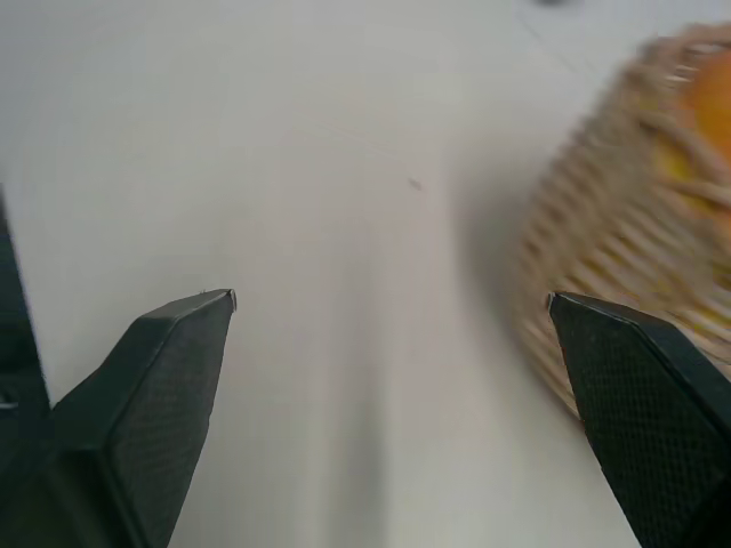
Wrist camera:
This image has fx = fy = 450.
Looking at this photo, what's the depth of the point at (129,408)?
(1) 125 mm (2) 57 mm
2

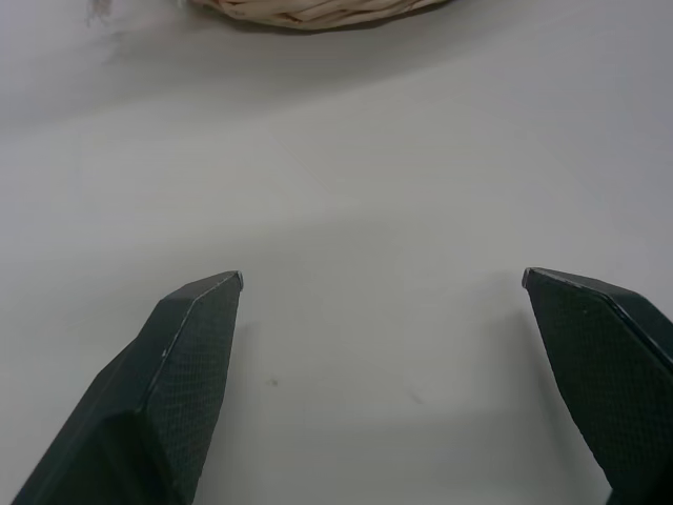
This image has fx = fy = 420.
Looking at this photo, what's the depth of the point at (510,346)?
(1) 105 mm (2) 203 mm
1

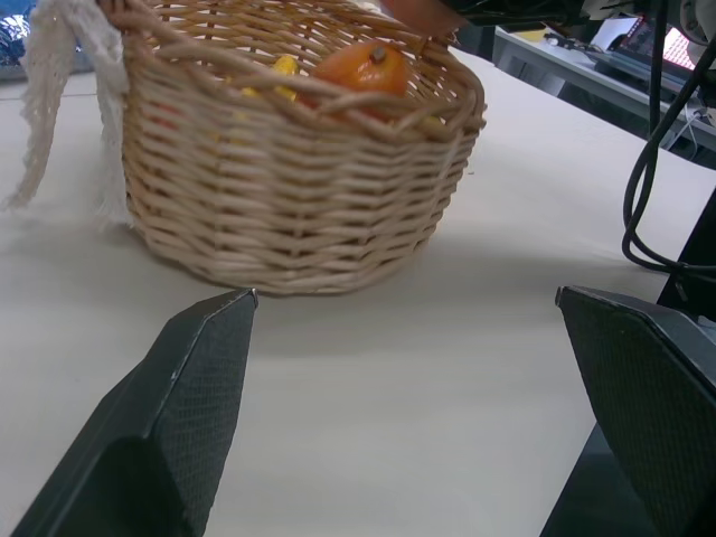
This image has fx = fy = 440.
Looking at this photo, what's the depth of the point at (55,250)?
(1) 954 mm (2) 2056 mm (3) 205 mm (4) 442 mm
3

